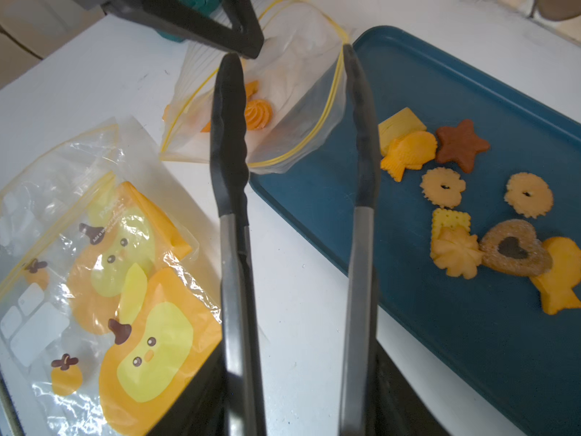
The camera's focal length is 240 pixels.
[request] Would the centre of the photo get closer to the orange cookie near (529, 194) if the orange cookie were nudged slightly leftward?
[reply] yes
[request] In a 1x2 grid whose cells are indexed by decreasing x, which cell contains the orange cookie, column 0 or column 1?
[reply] column 0
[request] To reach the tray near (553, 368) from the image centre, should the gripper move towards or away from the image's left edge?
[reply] away from
